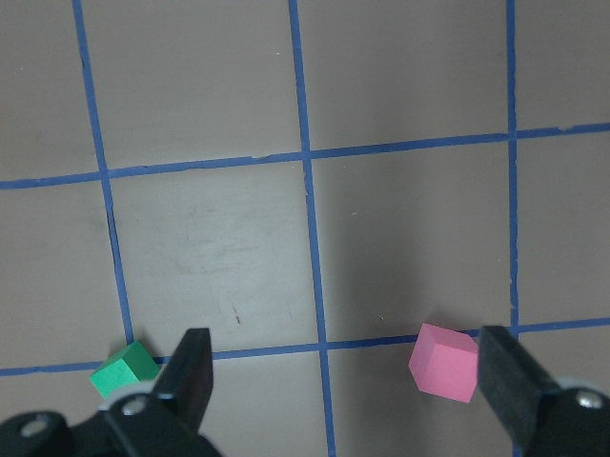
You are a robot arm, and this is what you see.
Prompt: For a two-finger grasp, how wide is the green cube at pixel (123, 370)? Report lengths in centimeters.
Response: 4 cm.

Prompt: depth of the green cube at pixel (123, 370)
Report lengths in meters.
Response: 0.51 m.

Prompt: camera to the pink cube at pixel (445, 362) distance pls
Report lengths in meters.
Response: 0.49 m.

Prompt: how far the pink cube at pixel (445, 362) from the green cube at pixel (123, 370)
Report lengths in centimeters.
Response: 36 cm.

